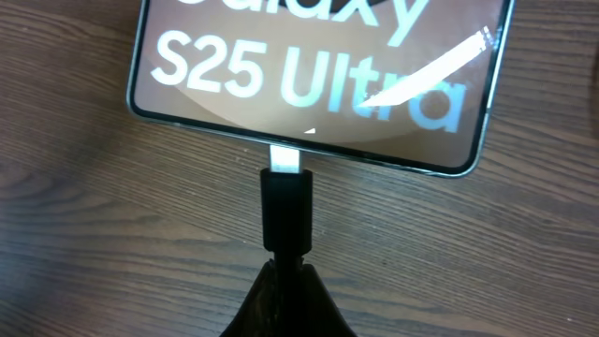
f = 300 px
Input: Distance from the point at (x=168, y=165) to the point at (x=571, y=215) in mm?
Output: About 342 millimetres.
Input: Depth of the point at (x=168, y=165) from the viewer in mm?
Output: About 283 millimetres.
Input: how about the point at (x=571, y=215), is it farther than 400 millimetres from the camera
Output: No.
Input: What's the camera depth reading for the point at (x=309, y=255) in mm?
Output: About 257 millimetres.
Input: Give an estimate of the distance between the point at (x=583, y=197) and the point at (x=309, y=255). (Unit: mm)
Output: About 223 millimetres.
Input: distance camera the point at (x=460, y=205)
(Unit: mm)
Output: About 248 millimetres.
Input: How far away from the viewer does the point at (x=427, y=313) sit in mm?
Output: About 242 millimetres.
